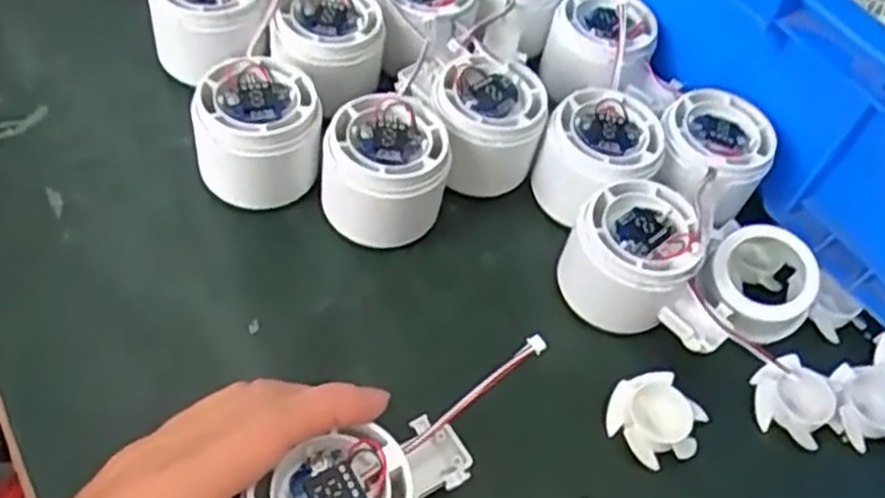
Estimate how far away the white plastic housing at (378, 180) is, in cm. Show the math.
Opposite edges: (385, 93), (385, 249)
True size ≈ 7.6 cm
Size in the image = 249 - 93 = 156 px
Focal length ≈ 810 px
Distance from the camera = focal length · true size / size in the image = 810 · 7.6 / 156 = 39.5 cm
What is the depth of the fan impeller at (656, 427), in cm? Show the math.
Opposite edges: (605, 420), (708, 420)
True size ≈ 4.6 cm
Size in the image = 708 - 605 = 103 px
Distance from the camera = focal length · true size / size in the image = 810 · 4.6 / 103 = 36.2 cm
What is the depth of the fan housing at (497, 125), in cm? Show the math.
Opposite edges: (486, 54), (486, 197)
True size ≈ 7.3 cm
Size in the image = 197 - 54 = 143 px
Distance from the camera = focal length · true size / size in the image = 810 · 7.3 / 143 = 41.3 cm
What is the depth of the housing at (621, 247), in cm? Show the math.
Opposite edges: (629, 179), (629, 334)
True size ≈ 7.4 cm
Size in the image = 334 - 179 = 155 px
Distance from the camera = focal length · true size / size in the image = 810 · 7.4 / 155 = 38.7 cm
